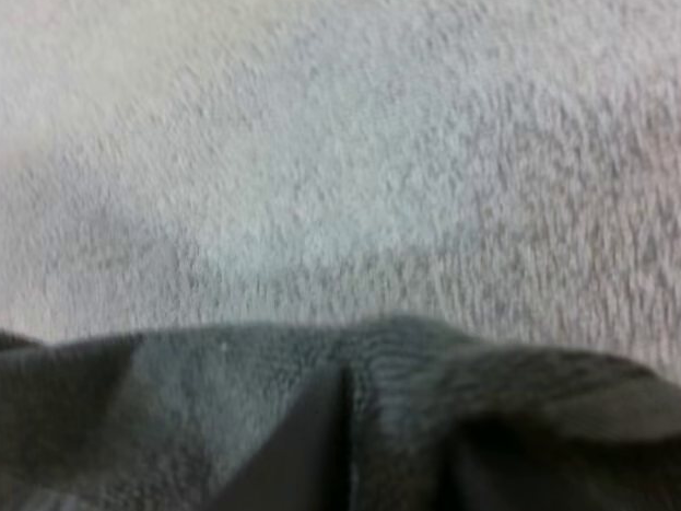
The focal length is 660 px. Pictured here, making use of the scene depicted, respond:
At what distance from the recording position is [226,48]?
210 mm

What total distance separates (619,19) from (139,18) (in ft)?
0.552

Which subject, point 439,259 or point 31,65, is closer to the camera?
point 439,259

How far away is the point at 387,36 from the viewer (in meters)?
0.170

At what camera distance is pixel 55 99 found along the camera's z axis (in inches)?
11.23

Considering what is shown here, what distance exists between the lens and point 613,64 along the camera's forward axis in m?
0.135

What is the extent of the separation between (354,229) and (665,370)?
85mm

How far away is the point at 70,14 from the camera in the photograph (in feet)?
0.881

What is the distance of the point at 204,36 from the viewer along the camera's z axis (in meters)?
0.217

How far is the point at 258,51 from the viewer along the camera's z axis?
0.660ft

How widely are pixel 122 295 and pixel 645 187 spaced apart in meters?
0.196

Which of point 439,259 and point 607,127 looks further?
point 439,259

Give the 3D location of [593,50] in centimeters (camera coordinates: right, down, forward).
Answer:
(5.2, -4.2, 13.7)

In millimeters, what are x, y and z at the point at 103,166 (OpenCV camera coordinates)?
(-94, -35, 266)

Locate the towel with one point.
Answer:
(351, 421)

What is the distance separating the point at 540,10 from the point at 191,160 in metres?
0.125

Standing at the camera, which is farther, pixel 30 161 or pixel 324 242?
pixel 30 161

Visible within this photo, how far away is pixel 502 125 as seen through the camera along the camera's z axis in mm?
152
